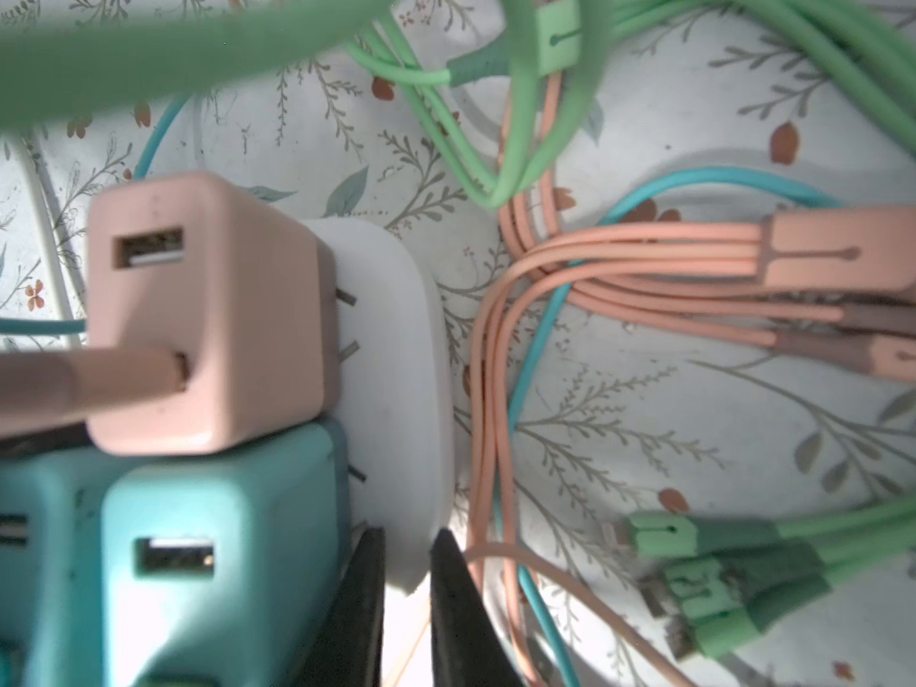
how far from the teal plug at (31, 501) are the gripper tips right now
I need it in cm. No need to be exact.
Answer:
7cm.
